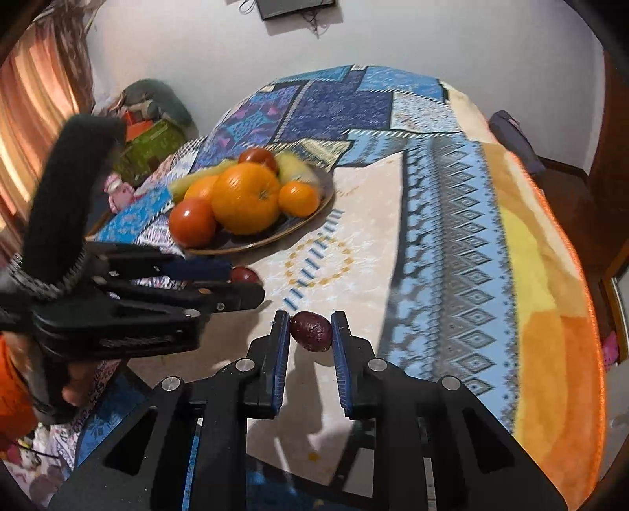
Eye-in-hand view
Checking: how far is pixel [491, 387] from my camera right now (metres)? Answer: 0.089
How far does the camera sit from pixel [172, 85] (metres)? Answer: 1.149
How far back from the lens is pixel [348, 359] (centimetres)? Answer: 8.3
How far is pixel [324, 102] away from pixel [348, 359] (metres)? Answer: 0.505
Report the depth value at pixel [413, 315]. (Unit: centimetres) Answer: 13.5
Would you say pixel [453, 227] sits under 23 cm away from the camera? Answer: yes
